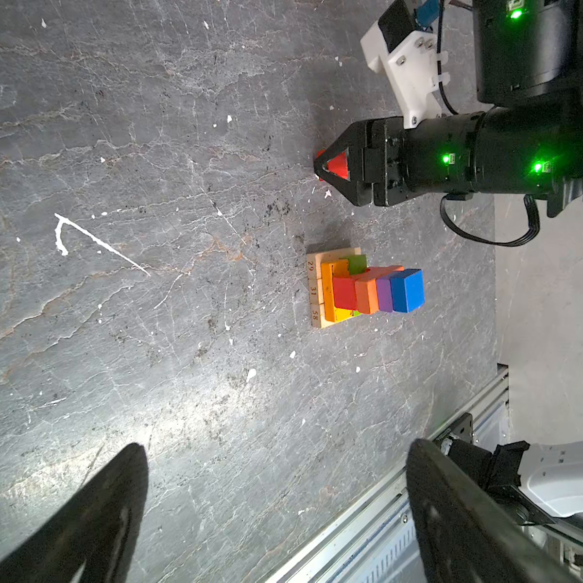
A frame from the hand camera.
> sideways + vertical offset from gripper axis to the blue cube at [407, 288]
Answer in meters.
In the end effector's frame, pointing the fingers straight at the blue cube at [407, 288] calls for a shift of 0.113 m to the right and 0.047 m down.
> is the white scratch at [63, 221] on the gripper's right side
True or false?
false
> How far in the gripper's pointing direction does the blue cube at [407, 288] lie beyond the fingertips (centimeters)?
Roughly 18.3 cm.
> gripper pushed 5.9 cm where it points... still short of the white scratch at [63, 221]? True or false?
true
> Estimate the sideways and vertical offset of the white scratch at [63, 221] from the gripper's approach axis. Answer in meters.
Shift 0.138 m to the left and 0.022 m up.
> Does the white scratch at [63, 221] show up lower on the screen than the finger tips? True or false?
False.
